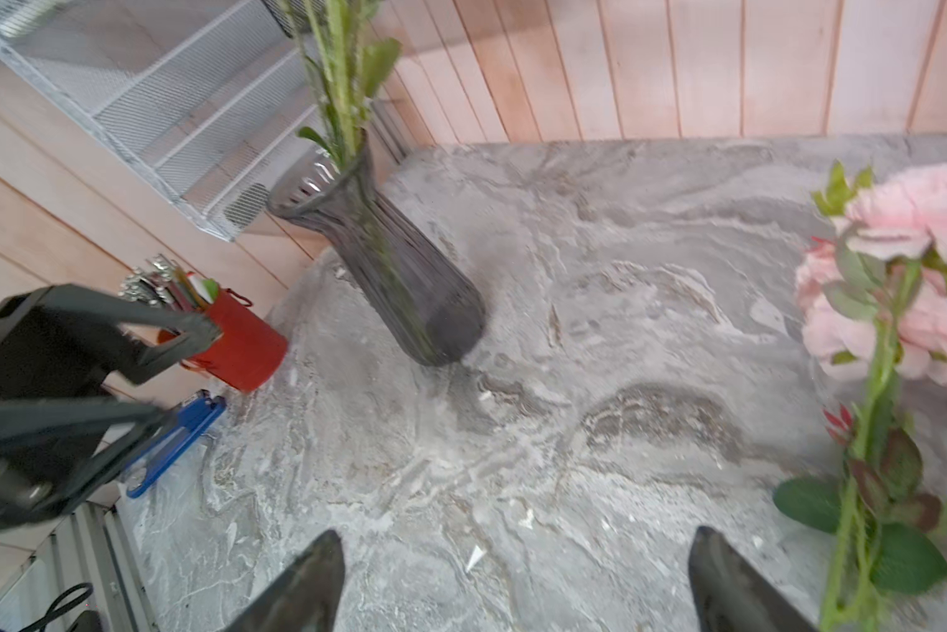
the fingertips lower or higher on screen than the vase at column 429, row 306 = lower
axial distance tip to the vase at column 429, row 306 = 12.0in
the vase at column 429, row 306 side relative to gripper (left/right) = left
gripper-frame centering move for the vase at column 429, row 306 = 3.6in left and 3.4in down
